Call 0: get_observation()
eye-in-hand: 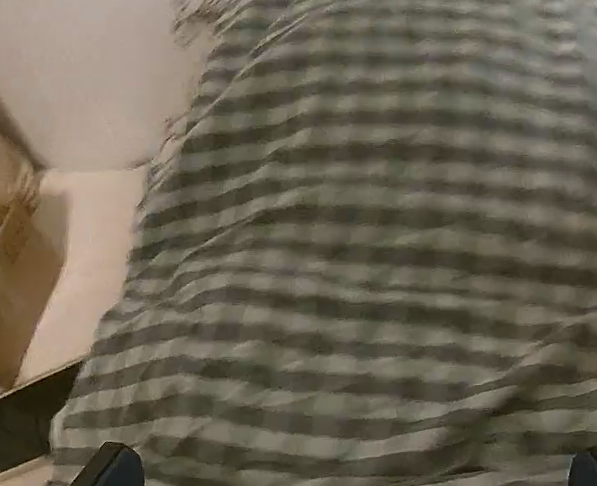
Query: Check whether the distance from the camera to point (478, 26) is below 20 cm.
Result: no
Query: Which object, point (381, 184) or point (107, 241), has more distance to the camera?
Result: Point (107, 241) lies farther out.
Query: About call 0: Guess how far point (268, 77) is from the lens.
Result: Estimated at 26.4 cm.
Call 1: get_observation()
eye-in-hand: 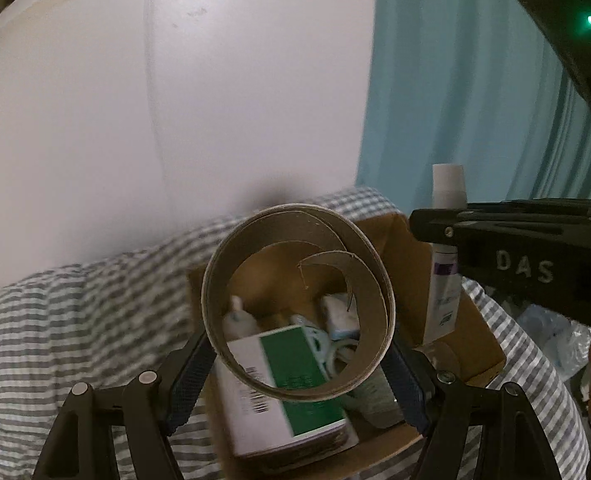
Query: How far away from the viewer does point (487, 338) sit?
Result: Point (487, 338) sits about 15.5 cm away.
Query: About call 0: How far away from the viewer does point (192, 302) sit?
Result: Somewhere near 22.9 cm.
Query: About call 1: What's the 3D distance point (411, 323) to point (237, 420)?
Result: Best guess: 21.3 cm.
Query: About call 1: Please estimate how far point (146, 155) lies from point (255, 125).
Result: roughly 15.6 cm
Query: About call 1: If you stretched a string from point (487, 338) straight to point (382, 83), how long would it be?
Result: About 42.0 cm, straight-line.
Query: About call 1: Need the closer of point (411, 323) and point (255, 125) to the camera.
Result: I'd say point (411, 323).
